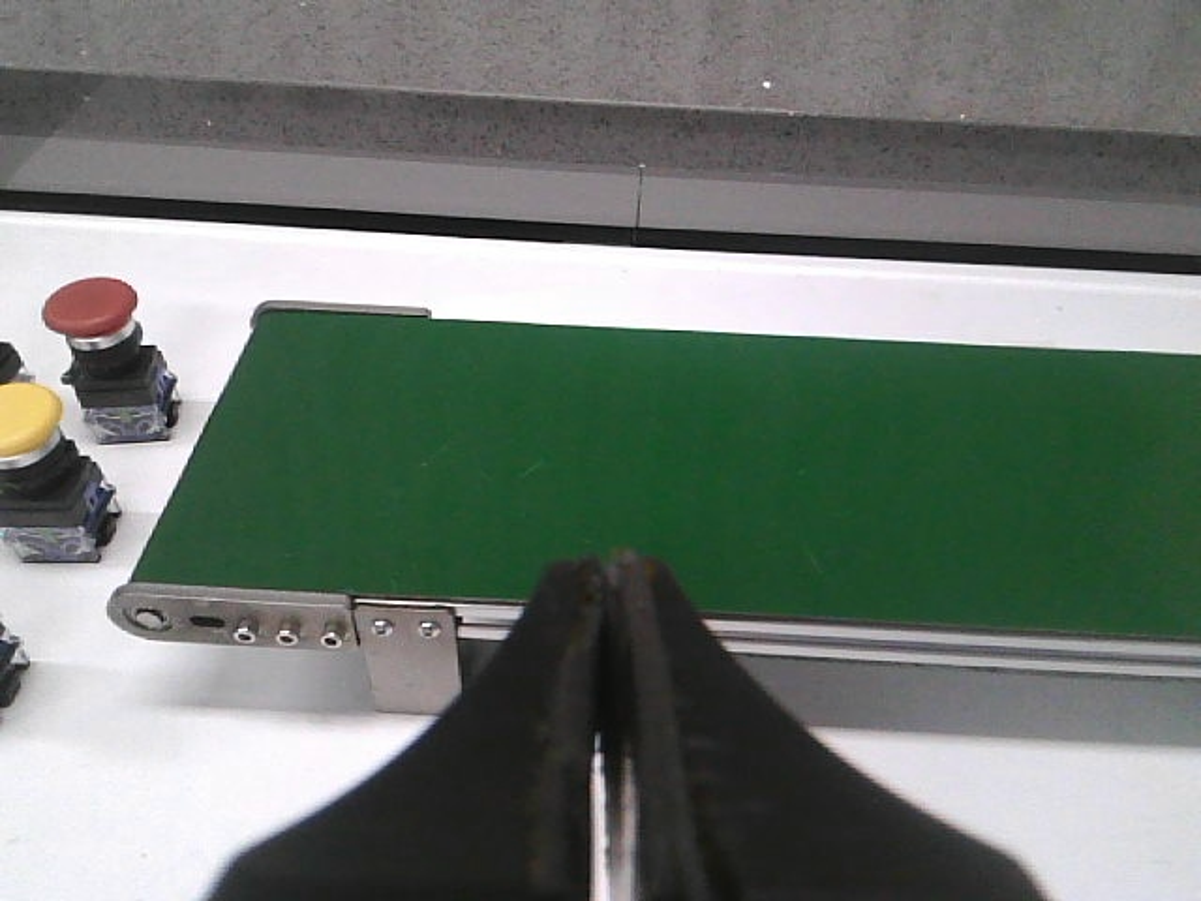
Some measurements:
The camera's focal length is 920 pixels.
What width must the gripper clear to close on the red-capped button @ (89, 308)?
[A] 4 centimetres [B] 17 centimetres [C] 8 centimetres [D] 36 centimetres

A

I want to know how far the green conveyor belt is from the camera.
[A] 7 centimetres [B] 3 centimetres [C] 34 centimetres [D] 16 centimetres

C

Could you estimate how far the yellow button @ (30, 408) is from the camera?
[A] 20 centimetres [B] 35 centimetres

B

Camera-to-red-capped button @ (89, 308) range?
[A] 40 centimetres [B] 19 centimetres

A

